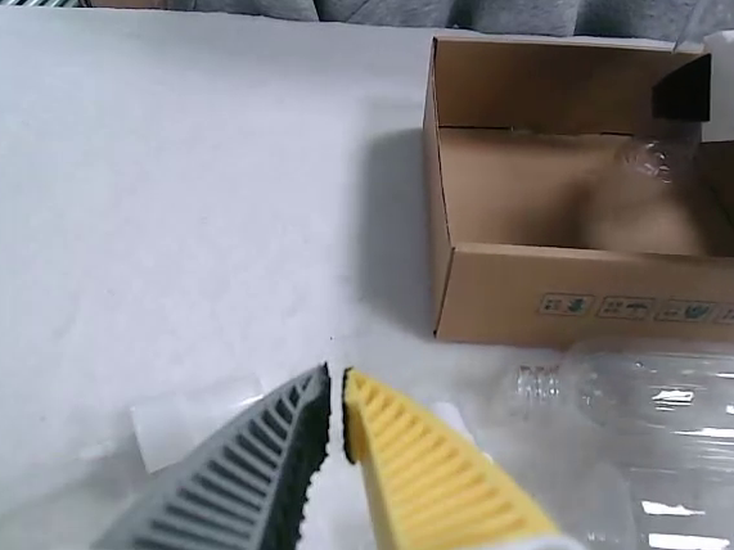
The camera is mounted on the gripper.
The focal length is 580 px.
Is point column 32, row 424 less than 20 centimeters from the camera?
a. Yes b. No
b
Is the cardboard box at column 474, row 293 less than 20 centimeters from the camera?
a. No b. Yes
a
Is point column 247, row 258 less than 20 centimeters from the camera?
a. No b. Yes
a
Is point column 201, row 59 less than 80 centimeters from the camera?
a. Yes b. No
a
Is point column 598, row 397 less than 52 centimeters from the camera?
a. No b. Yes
b
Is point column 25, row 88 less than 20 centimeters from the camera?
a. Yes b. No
b
